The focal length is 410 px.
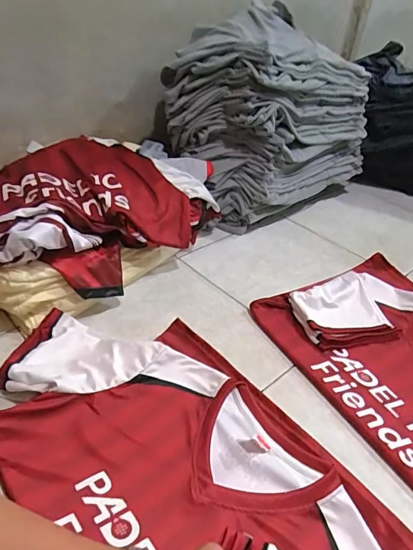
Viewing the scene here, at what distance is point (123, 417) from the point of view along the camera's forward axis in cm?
64.6

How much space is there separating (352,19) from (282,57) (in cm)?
64.8

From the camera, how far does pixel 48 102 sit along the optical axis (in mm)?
1029

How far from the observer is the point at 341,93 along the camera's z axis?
1.09 metres

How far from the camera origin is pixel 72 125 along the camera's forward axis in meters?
1.10

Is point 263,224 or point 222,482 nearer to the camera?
point 222,482

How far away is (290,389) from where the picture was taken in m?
0.72

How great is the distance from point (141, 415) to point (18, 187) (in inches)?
18.35

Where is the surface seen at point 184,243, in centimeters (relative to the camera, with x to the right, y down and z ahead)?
(-4.8, -7.1, 91.5)

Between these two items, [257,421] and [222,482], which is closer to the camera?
[222,482]

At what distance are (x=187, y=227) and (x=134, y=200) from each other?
0.13 metres

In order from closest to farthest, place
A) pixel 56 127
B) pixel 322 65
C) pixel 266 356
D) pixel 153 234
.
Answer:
pixel 266 356
pixel 153 234
pixel 322 65
pixel 56 127

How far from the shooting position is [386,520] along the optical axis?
21.24 inches

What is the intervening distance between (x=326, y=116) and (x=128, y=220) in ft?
2.10

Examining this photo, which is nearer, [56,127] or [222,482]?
[222,482]

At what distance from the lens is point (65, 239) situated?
726 millimetres

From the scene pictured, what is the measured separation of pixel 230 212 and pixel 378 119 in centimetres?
54.6

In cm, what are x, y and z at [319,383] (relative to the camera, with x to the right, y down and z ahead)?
(19.7, 19.0, 72.4)

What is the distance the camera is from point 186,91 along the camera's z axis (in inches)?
38.32

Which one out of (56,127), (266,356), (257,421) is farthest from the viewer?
(56,127)

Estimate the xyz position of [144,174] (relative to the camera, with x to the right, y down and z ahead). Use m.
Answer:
(-0.137, -0.222, 0.904)

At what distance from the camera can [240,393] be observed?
26.59 inches

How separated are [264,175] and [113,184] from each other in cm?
39.2
